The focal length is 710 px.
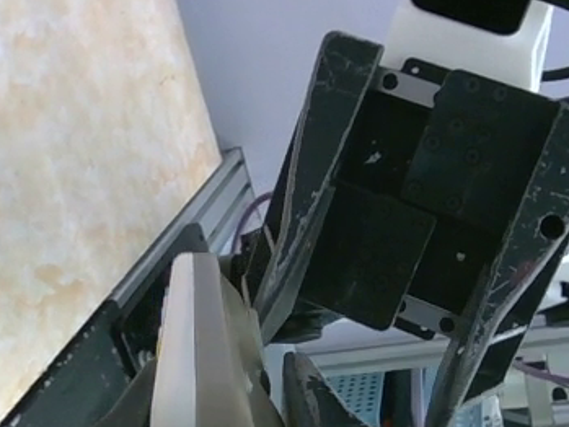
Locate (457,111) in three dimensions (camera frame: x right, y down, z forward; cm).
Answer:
(6.1, -3.6, 26.2)

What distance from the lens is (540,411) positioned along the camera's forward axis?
3.395 feet

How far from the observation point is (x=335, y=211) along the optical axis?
10.84 inches

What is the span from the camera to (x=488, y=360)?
0.25 meters

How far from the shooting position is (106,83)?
543 mm

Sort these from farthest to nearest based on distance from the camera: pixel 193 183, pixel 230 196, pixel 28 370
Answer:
pixel 230 196
pixel 193 183
pixel 28 370

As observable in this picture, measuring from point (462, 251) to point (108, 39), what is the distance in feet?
1.28

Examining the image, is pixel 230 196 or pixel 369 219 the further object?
pixel 230 196

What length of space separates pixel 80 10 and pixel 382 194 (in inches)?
13.58

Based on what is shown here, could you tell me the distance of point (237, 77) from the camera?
799 mm

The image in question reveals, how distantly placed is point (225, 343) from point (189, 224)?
535 mm

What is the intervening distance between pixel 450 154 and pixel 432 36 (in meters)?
0.05

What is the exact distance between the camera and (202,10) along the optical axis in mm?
775

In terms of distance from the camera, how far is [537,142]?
258mm

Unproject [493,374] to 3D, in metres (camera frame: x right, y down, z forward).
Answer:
(0.073, 0.057, 0.250)

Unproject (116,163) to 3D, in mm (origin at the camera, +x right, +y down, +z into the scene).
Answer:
(-129, -37, 534)

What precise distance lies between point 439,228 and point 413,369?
0.74 meters

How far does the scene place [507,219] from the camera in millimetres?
260

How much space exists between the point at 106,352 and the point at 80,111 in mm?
171

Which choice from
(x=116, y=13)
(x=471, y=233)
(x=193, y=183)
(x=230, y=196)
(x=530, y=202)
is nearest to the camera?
(x=530, y=202)

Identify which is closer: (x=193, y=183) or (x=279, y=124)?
(x=193, y=183)

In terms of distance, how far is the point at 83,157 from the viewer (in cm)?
48.7

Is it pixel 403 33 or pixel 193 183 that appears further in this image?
pixel 193 183
